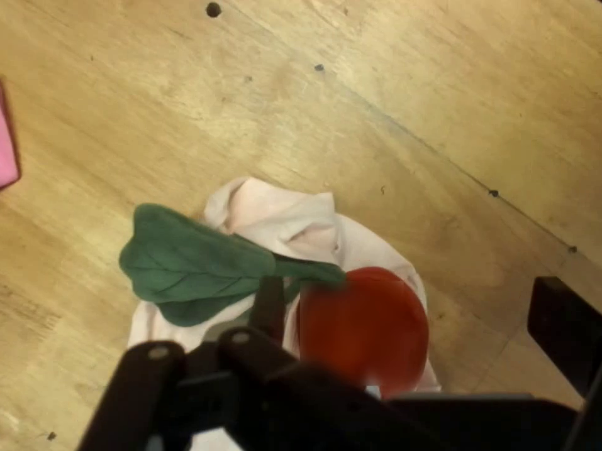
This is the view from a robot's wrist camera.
nearer to lens (point (135, 396) / point (385, 85)): point (135, 396)
nearer to lens (point (145, 291) / point (365, 22)): point (145, 291)
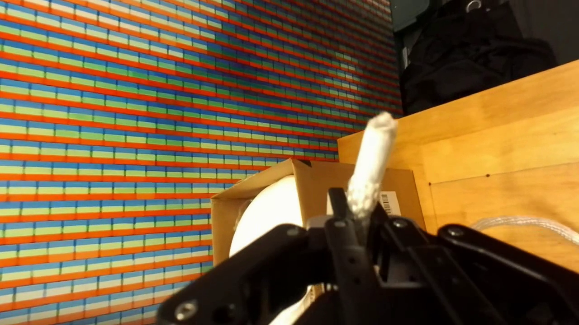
nearer to lens (point (144, 172) / point (199, 23)): point (144, 172)
nearer to lens (point (91, 59) / point (1, 220)): point (1, 220)
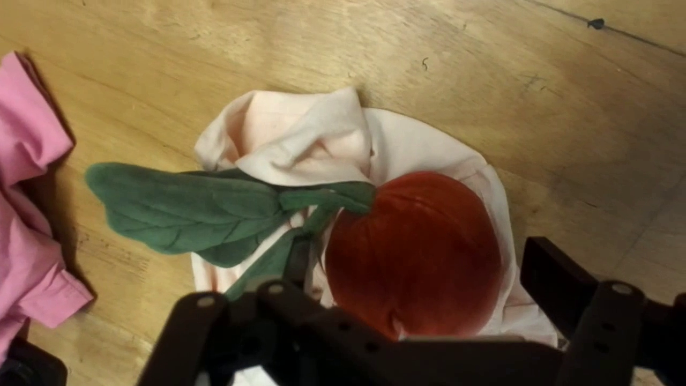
nearer to lens (point (441, 309) / point (203, 64)): point (441, 309)
nearer to lens (point (464, 121) / point (441, 252)): point (441, 252)
